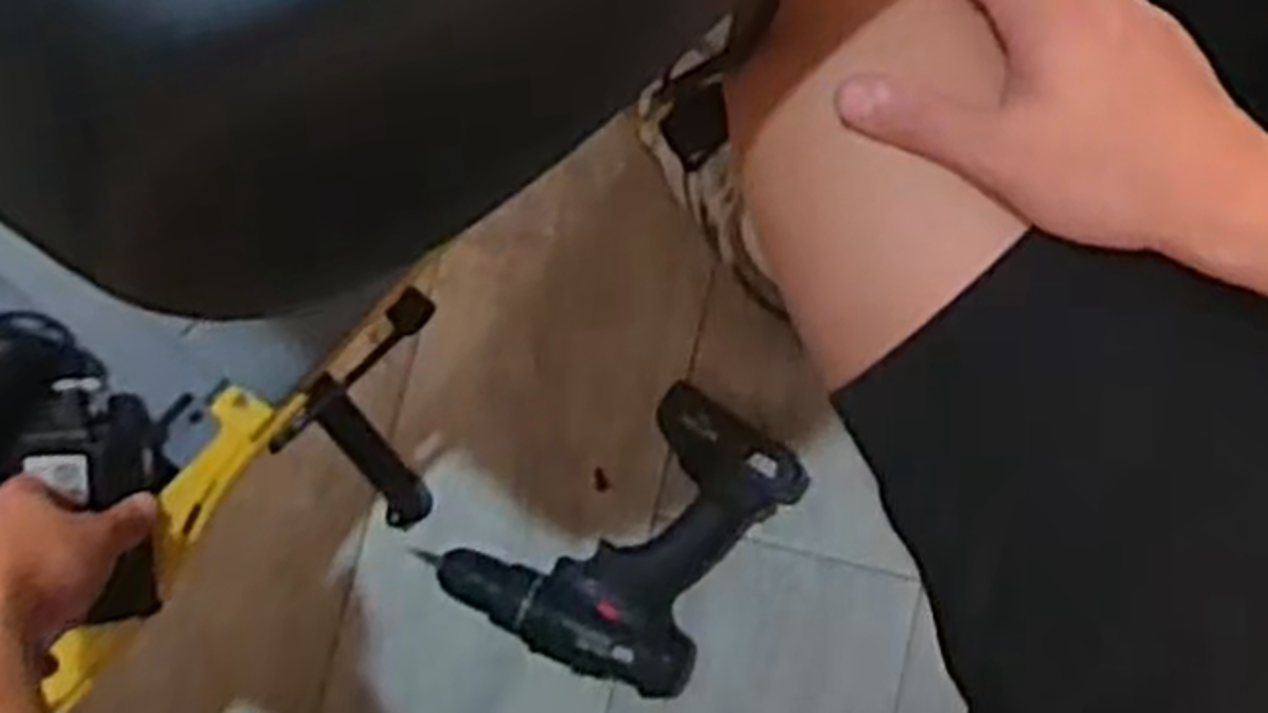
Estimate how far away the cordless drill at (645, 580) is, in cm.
97.9
